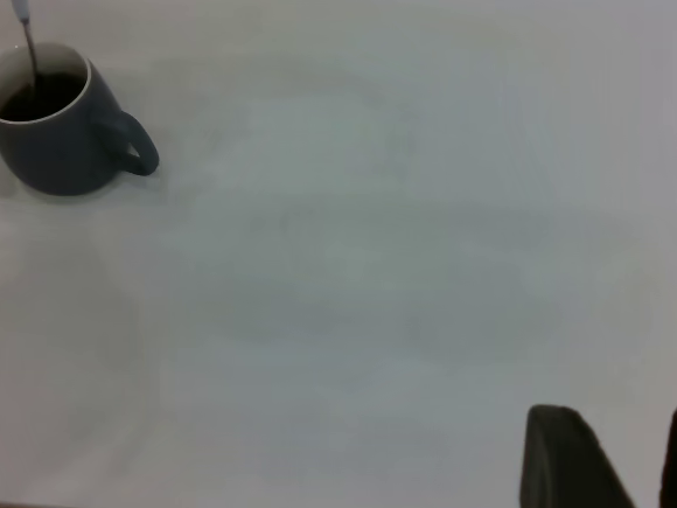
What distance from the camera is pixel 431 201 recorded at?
574 millimetres

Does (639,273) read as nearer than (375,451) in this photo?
No

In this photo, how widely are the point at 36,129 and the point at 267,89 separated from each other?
0.682 feet

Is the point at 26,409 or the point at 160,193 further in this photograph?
the point at 160,193

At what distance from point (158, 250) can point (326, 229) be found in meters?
0.131

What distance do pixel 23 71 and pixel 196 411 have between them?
293mm

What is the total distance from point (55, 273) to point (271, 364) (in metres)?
0.182

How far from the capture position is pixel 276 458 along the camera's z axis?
0.470 m

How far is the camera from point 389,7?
2.258 ft

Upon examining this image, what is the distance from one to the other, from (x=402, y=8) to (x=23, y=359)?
45.7 centimetres

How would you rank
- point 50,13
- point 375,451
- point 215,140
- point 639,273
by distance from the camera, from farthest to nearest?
point 50,13 → point 215,140 → point 639,273 → point 375,451

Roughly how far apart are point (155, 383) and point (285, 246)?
14.1 cm

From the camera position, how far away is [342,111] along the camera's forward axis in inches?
24.52

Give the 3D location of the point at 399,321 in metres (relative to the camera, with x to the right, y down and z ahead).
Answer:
(0.045, 0.050, 0.520)

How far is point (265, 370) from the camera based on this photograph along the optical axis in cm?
50.1

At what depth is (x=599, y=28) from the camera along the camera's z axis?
2.207 feet

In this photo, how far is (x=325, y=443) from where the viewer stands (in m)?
0.475

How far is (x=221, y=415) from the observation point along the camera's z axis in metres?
0.485

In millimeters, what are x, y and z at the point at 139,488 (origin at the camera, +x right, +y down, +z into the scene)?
(-128, 152, 461)

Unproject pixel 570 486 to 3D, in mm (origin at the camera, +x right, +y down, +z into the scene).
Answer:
(30, 30, 93)

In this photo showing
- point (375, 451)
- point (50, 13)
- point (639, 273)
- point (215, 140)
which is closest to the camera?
point (375, 451)

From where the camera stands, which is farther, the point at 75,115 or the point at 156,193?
the point at 156,193

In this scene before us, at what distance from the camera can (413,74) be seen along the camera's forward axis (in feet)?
2.114
